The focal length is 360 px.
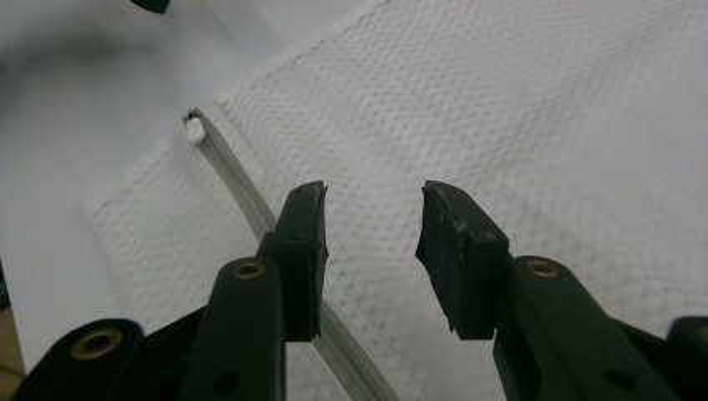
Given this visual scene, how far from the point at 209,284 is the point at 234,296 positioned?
128 millimetres

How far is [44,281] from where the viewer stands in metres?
0.197

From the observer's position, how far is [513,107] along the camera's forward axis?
193mm

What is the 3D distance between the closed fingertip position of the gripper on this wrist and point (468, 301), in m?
0.043

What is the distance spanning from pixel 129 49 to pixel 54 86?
0.197 ft

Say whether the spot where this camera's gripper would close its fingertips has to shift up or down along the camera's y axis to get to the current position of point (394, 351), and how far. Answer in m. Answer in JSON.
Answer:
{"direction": "down", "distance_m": 0.056}

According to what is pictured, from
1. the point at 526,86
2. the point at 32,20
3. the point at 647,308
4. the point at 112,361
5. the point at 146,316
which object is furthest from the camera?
the point at 32,20

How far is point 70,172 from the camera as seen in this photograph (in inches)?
8.93

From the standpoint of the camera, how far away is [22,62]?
280mm

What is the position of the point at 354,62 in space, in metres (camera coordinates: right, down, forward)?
(0.001, -0.085, 0.224)

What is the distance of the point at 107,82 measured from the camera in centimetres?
25.6

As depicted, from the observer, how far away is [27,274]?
201 millimetres

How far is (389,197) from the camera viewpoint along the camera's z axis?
18.2 cm

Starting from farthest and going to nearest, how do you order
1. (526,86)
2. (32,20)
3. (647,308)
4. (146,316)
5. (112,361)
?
(32,20)
(526,86)
(146,316)
(647,308)
(112,361)

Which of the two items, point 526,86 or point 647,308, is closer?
point 647,308

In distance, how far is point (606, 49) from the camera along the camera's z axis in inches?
7.85

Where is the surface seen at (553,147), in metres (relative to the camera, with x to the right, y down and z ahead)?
(0.099, -0.026, 0.179)

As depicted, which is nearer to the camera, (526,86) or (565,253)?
(565,253)

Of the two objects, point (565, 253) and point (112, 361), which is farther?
point (565, 253)

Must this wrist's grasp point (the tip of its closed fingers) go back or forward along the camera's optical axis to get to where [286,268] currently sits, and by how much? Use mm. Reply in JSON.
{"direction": "back", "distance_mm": 39}

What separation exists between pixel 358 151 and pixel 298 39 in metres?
0.103

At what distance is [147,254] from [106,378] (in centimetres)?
16.0

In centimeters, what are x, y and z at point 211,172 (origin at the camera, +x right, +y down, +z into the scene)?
(-7.9, -1.5, 20.2)

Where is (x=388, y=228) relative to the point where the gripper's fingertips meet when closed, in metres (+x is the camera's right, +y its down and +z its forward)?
(0.008, 0.007, 0.062)

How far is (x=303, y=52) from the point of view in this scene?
0.777 ft

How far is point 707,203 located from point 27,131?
39.2 cm

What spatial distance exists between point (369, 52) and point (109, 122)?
178 mm
